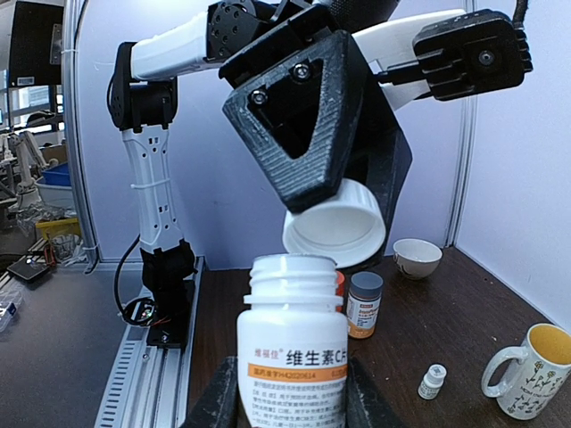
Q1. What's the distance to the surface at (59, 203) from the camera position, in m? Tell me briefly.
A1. The range from the camera to the surface at (59, 203) is 0.745 metres.

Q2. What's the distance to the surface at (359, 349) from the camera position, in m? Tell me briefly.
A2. The range from the camera to the surface at (359, 349) is 0.452 metres.

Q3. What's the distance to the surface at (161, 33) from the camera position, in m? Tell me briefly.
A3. The range from the camera to the surface at (161, 33) is 0.538 metres.

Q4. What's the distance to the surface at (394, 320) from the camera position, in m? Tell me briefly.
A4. The range from the camera to the surface at (394, 320) is 0.518 metres.

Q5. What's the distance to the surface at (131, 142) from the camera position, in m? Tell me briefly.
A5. The range from the camera to the surface at (131, 142) is 0.390 metres.

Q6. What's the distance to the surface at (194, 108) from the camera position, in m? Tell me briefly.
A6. The range from the camera to the surface at (194, 108) is 0.616 metres.

